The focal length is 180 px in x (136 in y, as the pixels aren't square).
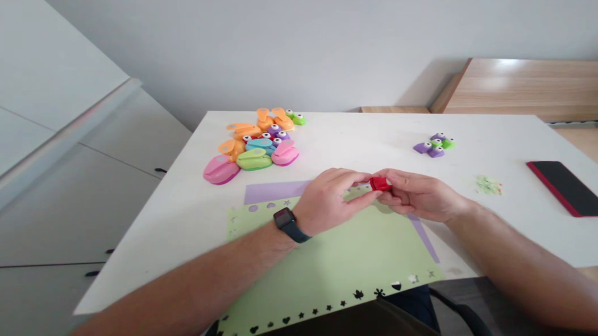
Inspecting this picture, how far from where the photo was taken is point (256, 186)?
1.191 feet

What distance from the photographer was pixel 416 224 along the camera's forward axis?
0.875 ft

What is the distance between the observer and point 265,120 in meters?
0.443

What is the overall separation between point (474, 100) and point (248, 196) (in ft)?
4.037

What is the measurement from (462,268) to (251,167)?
0.424 meters

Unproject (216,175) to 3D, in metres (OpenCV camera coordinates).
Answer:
(-0.145, 0.019, 0.370)

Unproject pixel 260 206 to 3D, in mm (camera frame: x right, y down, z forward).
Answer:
(-65, 88, 336)

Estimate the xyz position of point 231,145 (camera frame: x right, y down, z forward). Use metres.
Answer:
(-0.126, -0.057, 0.387)

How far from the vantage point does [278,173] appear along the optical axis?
377mm

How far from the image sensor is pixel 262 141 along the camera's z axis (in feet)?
1.237

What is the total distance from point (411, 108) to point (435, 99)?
0.132m

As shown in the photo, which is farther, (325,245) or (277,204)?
(277,204)

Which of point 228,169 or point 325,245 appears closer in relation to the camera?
point 325,245

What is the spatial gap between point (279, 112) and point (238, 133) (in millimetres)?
110

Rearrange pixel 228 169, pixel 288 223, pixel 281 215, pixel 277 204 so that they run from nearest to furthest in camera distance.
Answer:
pixel 288 223
pixel 281 215
pixel 277 204
pixel 228 169

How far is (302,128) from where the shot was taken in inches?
18.14

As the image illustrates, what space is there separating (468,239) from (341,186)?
0.208m

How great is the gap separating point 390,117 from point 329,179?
38.0 centimetres

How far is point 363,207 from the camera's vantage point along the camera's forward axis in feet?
0.768

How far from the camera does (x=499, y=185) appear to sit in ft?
0.921

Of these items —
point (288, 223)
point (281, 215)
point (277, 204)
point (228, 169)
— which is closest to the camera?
point (288, 223)

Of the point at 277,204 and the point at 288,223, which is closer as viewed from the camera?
the point at 288,223

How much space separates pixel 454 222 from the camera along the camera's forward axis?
206 millimetres
